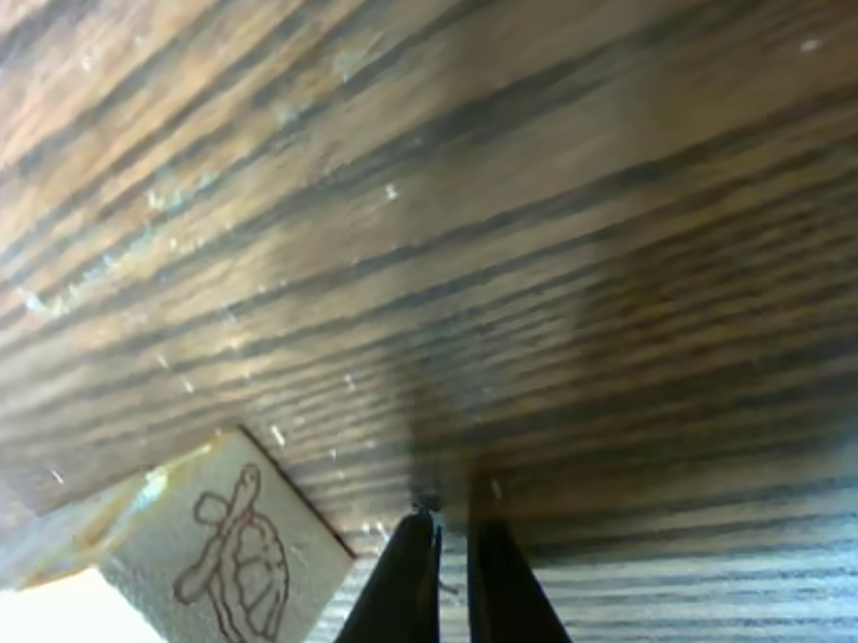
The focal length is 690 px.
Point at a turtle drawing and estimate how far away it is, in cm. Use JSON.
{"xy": [236, 574], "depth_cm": 9.8}
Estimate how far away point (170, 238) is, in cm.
9.2
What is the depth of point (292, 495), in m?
0.109
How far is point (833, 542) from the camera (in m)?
0.075
